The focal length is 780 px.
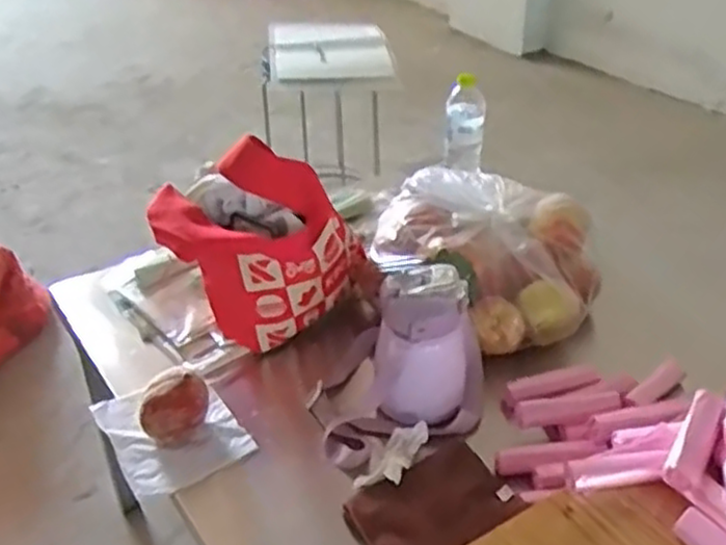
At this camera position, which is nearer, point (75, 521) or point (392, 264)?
point (392, 264)

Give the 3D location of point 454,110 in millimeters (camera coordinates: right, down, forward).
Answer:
(147, -260, 1234)

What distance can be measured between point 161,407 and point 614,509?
19.16 inches

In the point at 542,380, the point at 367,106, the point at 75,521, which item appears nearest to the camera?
the point at 542,380

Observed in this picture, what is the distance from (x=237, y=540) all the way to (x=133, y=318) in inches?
16.80

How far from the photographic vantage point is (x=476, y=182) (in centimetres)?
107.0

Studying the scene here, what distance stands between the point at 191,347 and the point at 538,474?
0.484 m

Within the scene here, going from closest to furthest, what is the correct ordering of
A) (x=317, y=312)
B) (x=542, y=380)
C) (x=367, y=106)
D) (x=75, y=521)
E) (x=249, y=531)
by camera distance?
(x=249, y=531) → (x=542, y=380) → (x=317, y=312) → (x=75, y=521) → (x=367, y=106)

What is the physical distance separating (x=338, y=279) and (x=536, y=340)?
0.264 metres

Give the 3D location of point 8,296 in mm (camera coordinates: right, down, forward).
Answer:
(-896, 61, 1976)

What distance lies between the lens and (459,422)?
0.895m

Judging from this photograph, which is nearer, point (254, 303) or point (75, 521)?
point (254, 303)

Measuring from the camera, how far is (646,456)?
29.98 inches

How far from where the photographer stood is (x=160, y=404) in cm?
87.9

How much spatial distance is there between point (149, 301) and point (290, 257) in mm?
318

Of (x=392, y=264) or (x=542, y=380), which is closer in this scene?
(x=542, y=380)

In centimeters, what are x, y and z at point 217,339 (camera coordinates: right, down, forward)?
(-19.5, 8.9, 104.9)

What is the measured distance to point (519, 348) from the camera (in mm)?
972

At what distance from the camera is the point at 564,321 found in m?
0.987

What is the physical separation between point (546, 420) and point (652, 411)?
11.6 centimetres

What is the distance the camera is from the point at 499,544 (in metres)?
0.717

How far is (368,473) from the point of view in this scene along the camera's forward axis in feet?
2.756

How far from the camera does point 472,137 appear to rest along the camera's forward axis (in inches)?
48.88
